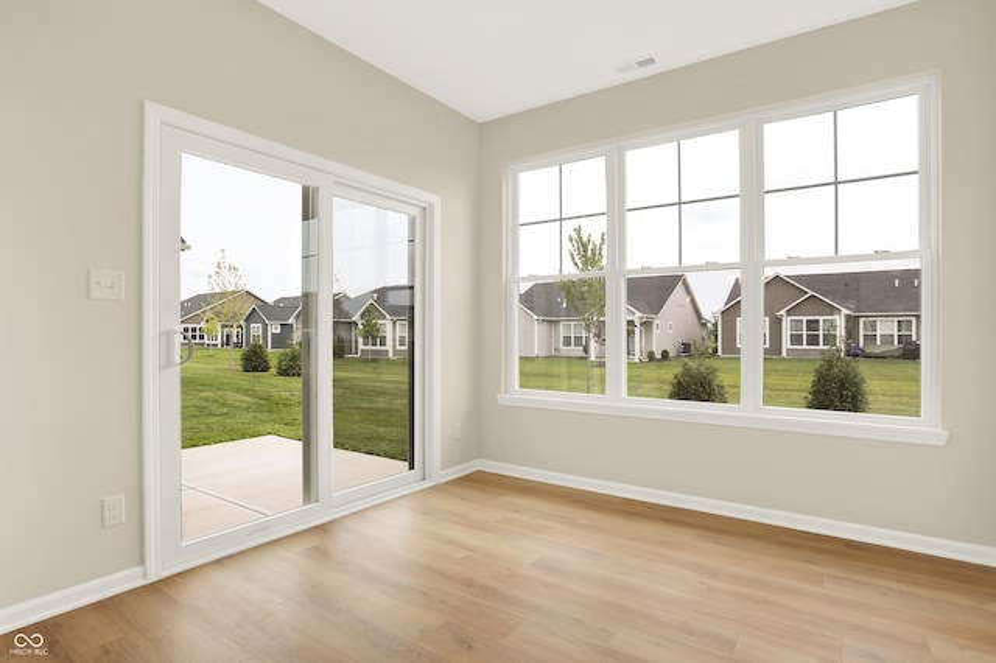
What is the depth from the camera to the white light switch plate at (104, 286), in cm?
232.6
